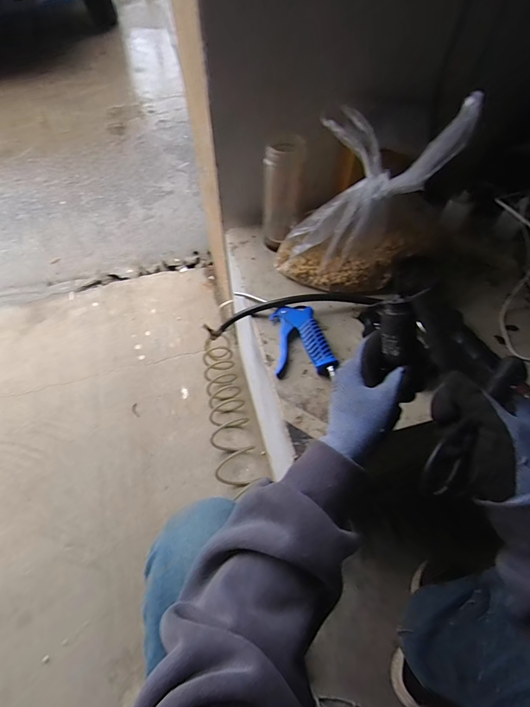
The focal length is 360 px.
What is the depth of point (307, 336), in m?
0.546
